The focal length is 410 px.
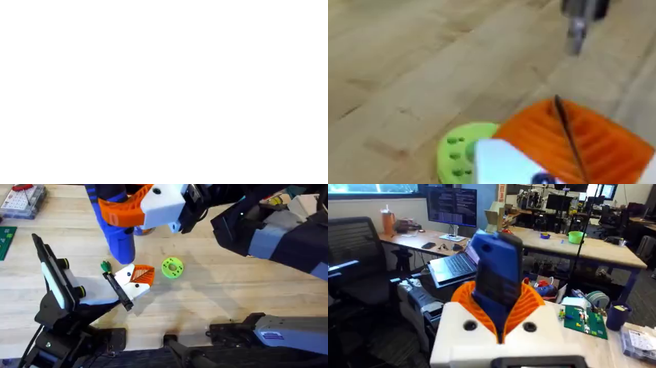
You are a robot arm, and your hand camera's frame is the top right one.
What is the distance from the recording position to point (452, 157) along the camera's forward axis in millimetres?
373

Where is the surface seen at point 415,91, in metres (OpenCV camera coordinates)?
(-0.089, -0.001, 0.472)

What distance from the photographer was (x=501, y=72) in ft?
1.71

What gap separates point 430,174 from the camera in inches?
14.79

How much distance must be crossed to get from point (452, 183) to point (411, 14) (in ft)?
1.15

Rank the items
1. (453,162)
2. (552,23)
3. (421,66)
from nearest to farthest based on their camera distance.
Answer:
(453,162)
(421,66)
(552,23)

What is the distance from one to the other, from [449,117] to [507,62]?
13.6cm

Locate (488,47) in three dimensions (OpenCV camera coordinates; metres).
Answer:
(-0.006, -0.061, 0.565)

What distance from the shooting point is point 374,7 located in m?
0.63

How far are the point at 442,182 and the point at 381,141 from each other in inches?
3.28

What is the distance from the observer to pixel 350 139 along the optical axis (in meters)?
0.40

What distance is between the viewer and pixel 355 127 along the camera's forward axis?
0.41m

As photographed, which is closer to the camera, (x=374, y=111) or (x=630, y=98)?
(x=374, y=111)

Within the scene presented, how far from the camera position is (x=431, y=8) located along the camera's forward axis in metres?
0.65

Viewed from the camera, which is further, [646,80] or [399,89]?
[646,80]

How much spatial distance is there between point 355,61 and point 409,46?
0.251 feet

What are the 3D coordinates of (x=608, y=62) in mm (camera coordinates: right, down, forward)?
(155, -40, 565)

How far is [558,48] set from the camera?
22.82 inches

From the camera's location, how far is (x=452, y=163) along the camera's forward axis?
363 mm

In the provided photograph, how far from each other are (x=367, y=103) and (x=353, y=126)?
0.129ft

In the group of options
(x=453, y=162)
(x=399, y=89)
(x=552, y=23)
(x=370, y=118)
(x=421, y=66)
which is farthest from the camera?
(x=552, y=23)

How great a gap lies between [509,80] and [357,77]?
7.29 inches

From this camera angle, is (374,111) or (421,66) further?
(421,66)
